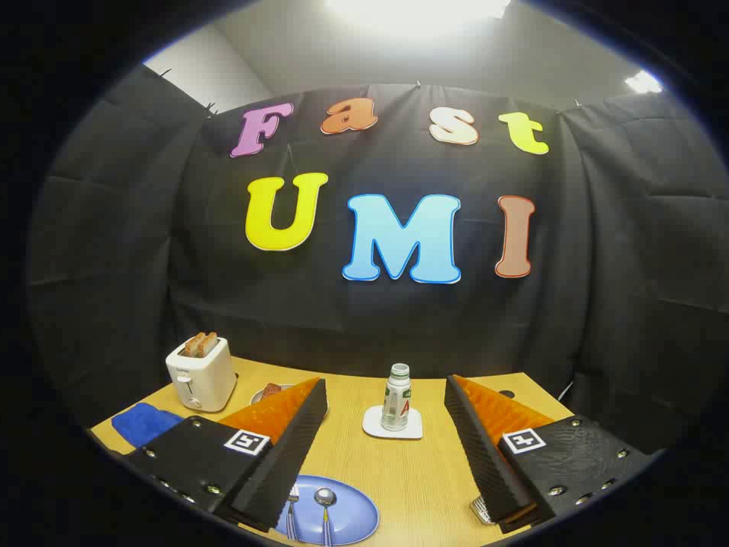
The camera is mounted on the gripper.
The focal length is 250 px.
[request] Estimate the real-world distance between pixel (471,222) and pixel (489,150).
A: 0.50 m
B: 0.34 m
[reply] B
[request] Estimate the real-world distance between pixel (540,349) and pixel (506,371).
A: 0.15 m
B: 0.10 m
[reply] A
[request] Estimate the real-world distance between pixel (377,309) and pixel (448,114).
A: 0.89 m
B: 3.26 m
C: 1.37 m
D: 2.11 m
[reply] A
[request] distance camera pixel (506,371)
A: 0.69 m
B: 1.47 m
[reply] A
